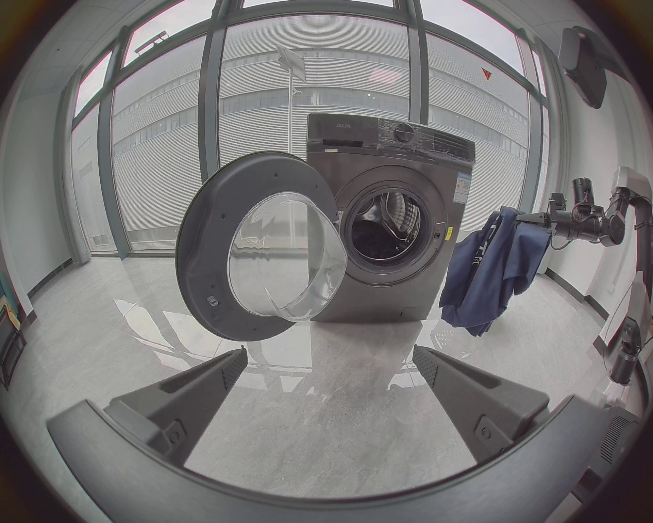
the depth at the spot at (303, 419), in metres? 0.437
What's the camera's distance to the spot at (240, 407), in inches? 17.5
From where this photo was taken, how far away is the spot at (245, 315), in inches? 13.7
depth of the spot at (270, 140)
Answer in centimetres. 106.8
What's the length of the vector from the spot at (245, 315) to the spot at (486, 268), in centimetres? 54.8
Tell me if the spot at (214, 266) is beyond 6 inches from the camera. yes
